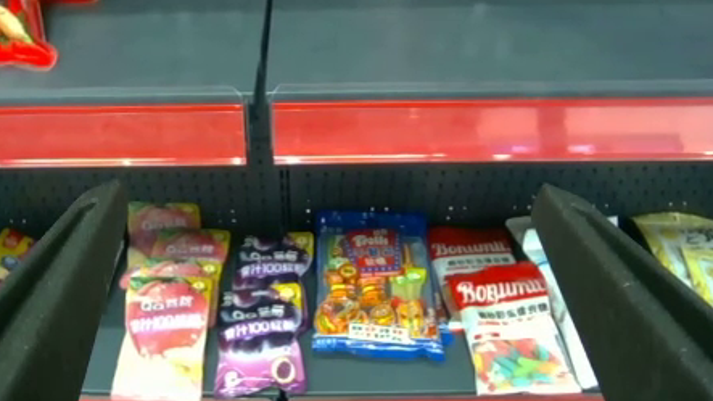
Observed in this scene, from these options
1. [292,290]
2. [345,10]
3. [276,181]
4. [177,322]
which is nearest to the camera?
[345,10]

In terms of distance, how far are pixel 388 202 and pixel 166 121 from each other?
0.51 metres

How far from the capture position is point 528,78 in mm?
372

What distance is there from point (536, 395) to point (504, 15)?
0.44 metres

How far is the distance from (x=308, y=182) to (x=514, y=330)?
1.128ft

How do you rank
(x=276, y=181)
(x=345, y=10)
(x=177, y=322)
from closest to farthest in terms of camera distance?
(x=345, y=10) → (x=177, y=322) → (x=276, y=181)

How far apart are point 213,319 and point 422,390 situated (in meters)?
0.28

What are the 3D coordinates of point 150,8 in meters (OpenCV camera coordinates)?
(-0.181, -0.168, 0.451)

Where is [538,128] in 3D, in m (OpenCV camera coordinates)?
(0.117, -0.046, 0.359)

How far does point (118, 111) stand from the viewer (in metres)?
0.33

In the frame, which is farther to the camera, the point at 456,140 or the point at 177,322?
the point at 177,322

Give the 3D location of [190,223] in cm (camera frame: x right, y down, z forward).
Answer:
(-25.8, 3.6, 79.4)

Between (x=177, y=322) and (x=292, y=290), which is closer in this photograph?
(x=177, y=322)

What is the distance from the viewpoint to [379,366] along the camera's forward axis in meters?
0.65

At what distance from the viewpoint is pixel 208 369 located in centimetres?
62.5

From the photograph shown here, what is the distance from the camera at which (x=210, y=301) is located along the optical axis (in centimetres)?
67.2

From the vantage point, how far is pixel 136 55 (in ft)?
1.26

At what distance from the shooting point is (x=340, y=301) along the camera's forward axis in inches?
26.80

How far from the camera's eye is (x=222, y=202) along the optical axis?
0.79 m

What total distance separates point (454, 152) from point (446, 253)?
0.44 metres

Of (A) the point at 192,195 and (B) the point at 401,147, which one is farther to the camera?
(A) the point at 192,195

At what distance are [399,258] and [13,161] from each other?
51.3 centimetres

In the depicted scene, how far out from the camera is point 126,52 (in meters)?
0.39
